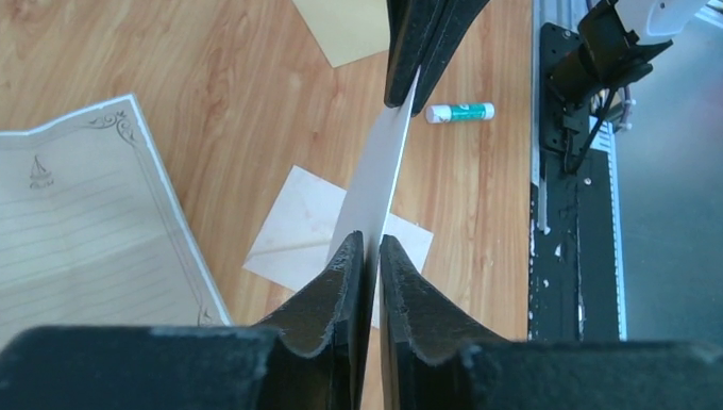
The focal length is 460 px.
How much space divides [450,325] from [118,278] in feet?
1.206

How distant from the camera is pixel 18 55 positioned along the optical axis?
41.4 cm

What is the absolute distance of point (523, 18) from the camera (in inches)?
24.68

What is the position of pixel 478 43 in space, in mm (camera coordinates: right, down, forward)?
(153, -211, 587)

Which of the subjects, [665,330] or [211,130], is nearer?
[211,130]

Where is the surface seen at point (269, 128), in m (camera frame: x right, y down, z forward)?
(-0.093, -0.078, 0.465)

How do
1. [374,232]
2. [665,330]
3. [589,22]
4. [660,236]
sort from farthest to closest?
[660,236] > [665,330] > [589,22] > [374,232]

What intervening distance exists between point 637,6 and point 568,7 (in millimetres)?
241

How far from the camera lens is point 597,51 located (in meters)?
0.497

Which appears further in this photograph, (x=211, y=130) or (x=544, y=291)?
(x=544, y=291)

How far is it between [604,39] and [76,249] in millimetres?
553

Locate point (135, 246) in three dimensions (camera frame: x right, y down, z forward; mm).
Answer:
(-192, 35, 396)

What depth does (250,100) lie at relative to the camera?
468mm

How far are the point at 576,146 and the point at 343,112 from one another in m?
0.305

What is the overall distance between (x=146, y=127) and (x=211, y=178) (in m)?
0.071

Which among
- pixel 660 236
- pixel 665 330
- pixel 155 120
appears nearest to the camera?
pixel 155 120

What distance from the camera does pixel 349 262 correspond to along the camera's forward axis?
11.5 cm

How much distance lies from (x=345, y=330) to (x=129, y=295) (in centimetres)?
34.5

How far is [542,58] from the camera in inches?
23.88

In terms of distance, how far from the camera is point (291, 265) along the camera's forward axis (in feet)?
1.416

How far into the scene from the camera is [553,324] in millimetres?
495

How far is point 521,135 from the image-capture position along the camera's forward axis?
0.562 metres
